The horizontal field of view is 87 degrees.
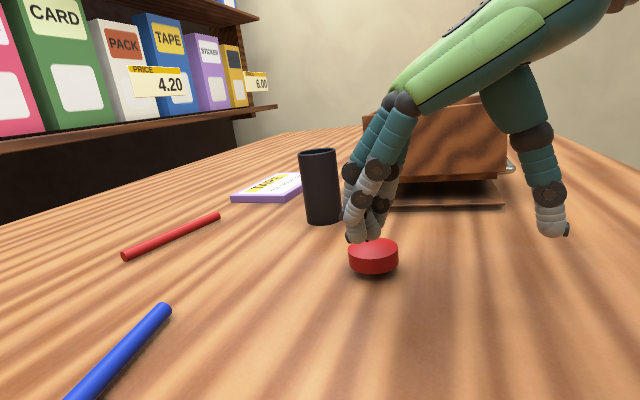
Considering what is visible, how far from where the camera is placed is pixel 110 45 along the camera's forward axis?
4.120ft

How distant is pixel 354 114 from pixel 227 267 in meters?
2.241

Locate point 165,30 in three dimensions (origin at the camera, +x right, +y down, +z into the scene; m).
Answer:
(-0.687, -0.753, 1.515)

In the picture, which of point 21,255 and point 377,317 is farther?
point 21,255

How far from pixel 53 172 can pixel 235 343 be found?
5.460 feet

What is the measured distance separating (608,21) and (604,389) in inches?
97.82

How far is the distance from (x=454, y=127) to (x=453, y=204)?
0.093 m

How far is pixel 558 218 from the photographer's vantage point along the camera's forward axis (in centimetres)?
20.1

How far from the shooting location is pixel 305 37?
239.3 cm

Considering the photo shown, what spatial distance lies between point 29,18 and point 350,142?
1026 mm

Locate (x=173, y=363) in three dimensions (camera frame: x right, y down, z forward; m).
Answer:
(-0.096, 0.107, 0.223)

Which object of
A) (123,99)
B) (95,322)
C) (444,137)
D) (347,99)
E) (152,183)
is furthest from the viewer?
(347,99)

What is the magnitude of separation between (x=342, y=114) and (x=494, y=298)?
234.1 centimetres

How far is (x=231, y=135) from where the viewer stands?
9.036ft

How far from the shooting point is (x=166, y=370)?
0.218 m

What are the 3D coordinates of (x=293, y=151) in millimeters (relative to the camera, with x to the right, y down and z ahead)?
(-85, -156, 1094)

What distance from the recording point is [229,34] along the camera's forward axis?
2.193 meters

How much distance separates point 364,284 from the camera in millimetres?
286

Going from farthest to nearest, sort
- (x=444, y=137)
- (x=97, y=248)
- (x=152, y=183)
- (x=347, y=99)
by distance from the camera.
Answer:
(x=347, y=99)
(x=152, y=183)
(x=97, y=248)
(x=444, y=137)

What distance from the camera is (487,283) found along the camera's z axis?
0.868 ft

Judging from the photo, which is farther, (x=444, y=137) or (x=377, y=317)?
(x=444, y=137)

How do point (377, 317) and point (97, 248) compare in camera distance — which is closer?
point (377, 317)

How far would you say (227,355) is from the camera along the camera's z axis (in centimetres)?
22.4
